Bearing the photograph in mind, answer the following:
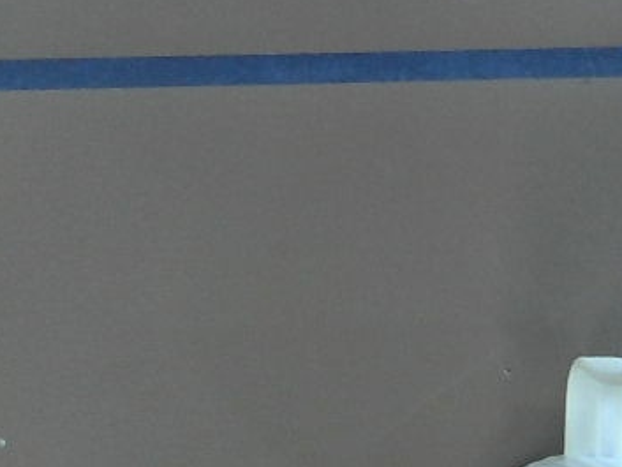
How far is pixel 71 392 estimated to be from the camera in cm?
25.5

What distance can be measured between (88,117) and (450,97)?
113mm

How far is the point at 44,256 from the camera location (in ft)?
0.853

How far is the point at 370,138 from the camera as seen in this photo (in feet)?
0.846

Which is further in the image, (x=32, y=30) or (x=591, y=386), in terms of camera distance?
(x=32, y=30)

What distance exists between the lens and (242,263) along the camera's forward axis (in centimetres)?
25.6

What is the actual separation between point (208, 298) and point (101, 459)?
5.8 cm

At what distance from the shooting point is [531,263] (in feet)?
0.820

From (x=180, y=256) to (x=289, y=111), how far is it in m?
0.056

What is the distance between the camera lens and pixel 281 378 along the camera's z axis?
0.251 m

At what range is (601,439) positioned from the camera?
9.28 inches

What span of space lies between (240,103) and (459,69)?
0.070 m

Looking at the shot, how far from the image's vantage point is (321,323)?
0.827 feet

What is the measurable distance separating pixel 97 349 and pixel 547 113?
0.157 meters

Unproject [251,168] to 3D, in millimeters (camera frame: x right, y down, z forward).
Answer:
(-18, -20, 259)

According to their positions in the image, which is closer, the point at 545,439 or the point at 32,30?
the point at 545,439

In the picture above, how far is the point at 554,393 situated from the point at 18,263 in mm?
169

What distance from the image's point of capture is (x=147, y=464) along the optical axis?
251 mm

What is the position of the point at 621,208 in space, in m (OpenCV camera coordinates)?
(0.097, -0.008, 0.250)

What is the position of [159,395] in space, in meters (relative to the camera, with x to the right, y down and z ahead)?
(-0.046, 0.049, 0.253)
